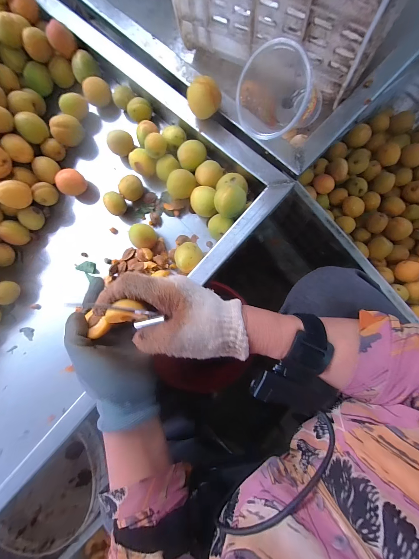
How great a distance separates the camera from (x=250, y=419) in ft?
2.31

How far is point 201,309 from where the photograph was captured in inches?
8.17

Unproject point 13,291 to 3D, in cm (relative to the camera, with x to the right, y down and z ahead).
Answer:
(-33.5, 2.0, 40.0)

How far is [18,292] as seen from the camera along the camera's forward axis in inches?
15.96

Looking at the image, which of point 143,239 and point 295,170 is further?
point 143,239

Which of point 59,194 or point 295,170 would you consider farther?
point 59,194

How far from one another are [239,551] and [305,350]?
176mm

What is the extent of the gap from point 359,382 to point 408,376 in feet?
0.13

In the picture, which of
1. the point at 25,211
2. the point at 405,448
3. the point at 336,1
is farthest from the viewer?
the point at 25,211

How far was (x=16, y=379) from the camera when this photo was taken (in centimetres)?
40.1

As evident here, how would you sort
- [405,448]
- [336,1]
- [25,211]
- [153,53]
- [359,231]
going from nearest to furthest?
[405,448] → [336,1] → [153,53] → [25,211] → [359,231]

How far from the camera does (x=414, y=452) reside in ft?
0.56

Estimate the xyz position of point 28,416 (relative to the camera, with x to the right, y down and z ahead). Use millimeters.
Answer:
(-306, 232, 397)

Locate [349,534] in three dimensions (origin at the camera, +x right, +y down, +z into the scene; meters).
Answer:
(0.103, 0.187, 0.172)

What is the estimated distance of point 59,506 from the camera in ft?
1.76

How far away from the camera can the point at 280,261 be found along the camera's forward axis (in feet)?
2.41

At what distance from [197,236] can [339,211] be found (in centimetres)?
36.9

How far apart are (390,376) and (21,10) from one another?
73.7cm

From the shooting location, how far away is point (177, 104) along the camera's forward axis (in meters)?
0.35

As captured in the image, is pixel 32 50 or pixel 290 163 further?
pixel 32 50

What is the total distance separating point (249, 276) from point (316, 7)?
1.809 feet

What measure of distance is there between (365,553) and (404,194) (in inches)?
24.41

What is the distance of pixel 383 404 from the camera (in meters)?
0.22
